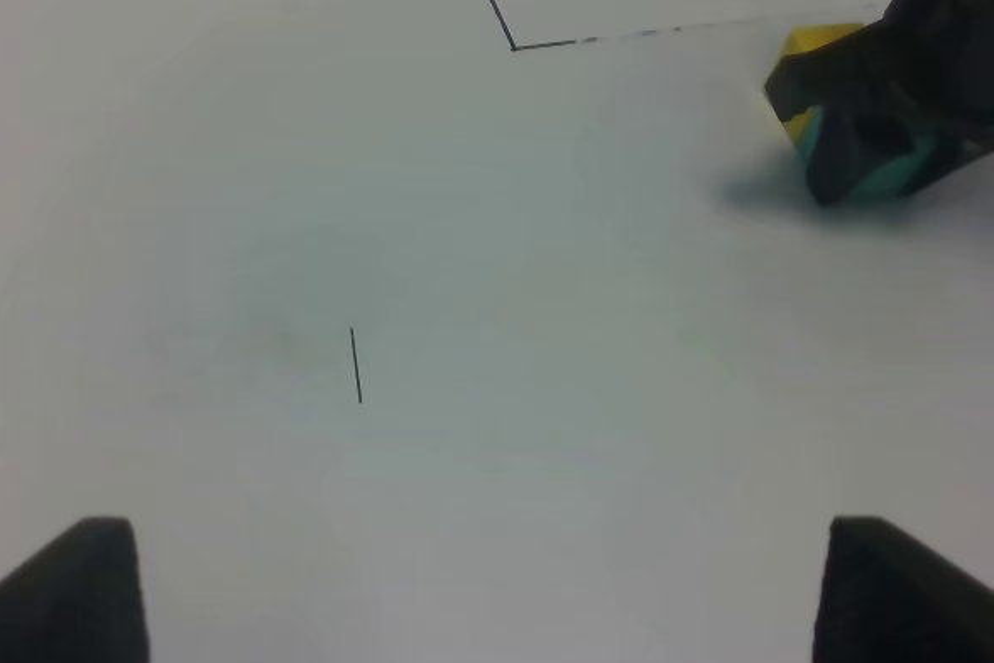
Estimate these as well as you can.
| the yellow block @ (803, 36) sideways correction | Right 16.4 centimetres. |
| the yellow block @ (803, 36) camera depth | 49.9 centimetres. |
